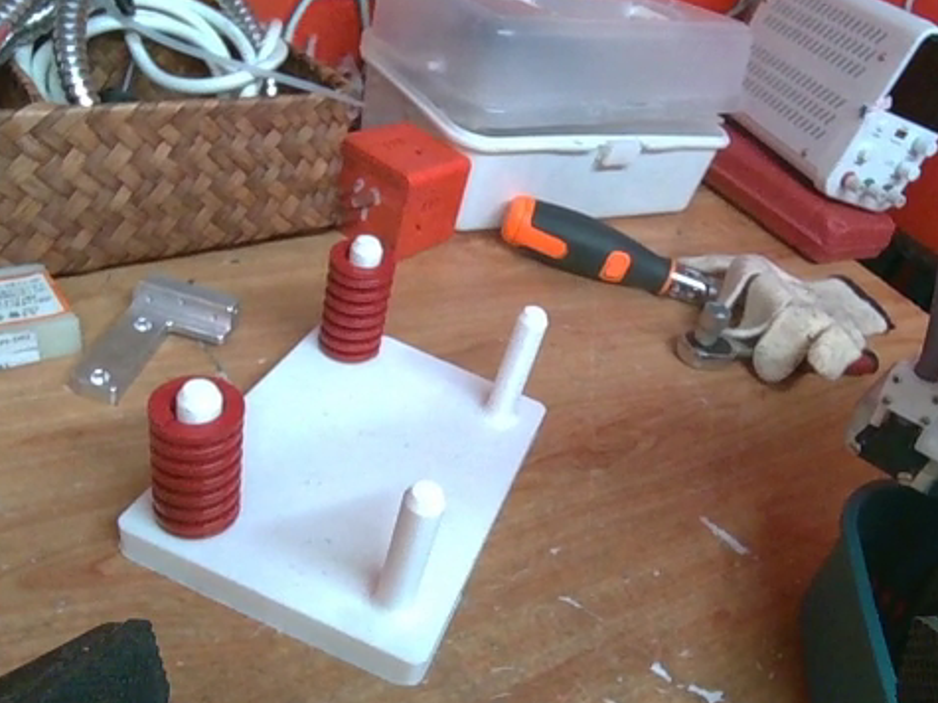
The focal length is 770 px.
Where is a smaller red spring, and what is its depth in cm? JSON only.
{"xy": [356, 303], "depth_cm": 34.3}
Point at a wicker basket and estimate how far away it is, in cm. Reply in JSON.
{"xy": [12, 180], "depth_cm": 32.4}
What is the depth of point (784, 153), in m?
0.69
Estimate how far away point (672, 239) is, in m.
0.61
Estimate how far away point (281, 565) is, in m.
0.27
